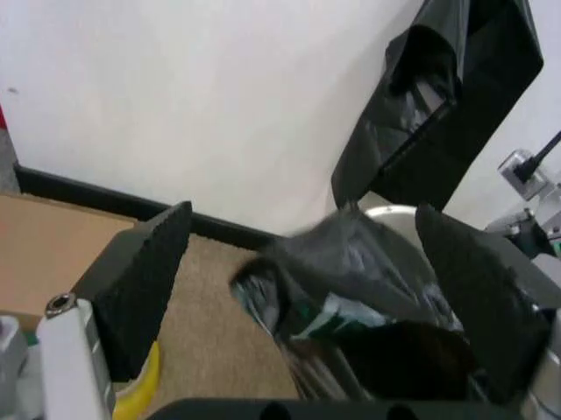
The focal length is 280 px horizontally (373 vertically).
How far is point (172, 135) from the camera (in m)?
0.570
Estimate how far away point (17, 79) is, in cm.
52.3
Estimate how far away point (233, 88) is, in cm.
52.0
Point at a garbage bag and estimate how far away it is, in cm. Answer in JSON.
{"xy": [460, 67], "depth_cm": 38.0}
